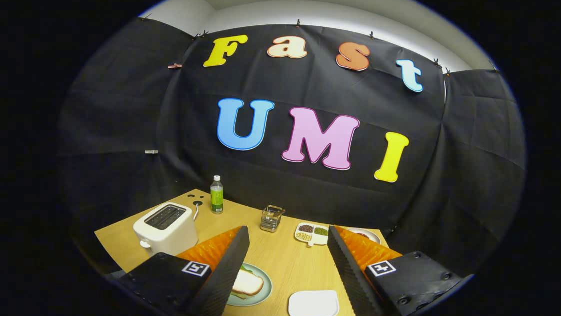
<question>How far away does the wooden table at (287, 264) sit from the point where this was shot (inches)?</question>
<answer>I'd estimate 16.8in.</answer>
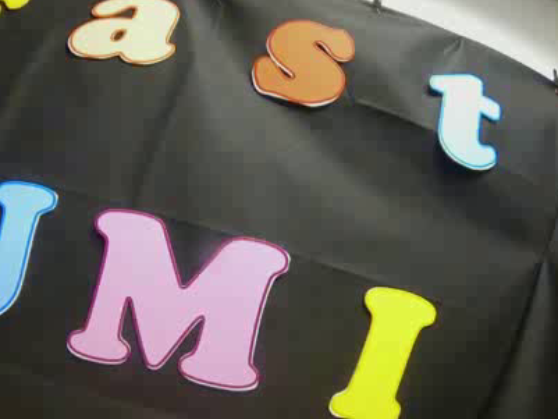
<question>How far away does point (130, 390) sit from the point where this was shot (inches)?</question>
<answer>I'd estimate 27.3in.</answer>
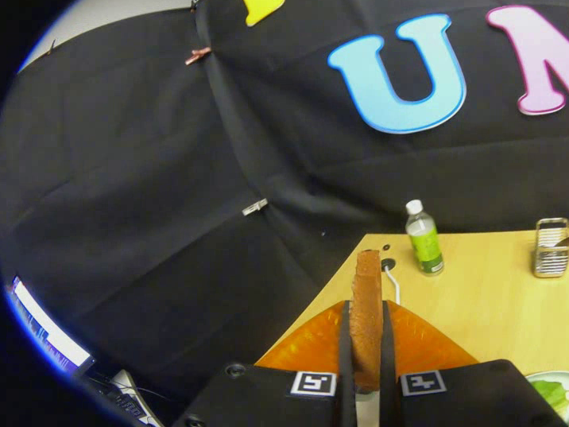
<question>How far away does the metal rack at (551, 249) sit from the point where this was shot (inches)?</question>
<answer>I'd estimate 11.4in.</answer>
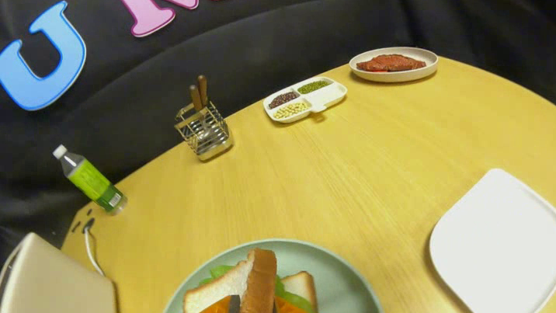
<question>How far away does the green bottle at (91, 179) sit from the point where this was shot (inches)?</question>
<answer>I'd estimate 17.0in.</answer>
